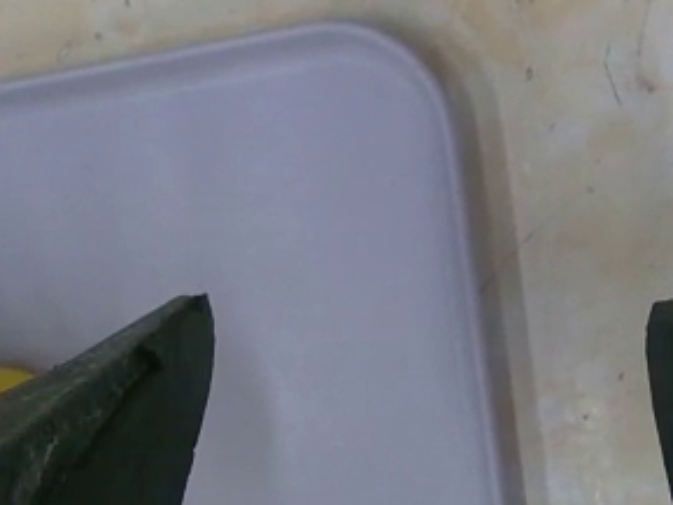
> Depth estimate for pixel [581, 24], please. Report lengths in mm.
About 224mm from the camera.
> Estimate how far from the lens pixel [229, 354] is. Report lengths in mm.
270mm or so.
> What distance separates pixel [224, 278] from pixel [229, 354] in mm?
Straight line: 22mm.
